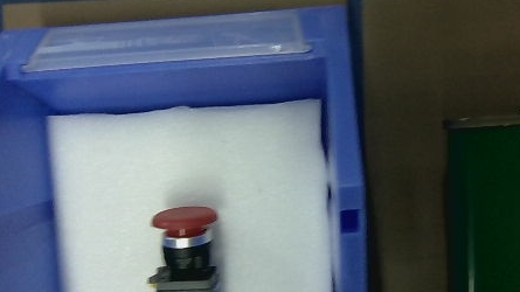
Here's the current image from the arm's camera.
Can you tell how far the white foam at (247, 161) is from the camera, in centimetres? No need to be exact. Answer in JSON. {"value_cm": 34}
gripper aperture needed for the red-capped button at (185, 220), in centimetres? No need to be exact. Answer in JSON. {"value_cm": 2}
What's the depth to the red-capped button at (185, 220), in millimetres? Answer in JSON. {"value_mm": 308}
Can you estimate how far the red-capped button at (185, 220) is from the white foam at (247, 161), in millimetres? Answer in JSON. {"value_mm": 55}
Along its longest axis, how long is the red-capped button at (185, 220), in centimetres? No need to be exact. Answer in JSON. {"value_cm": 3}
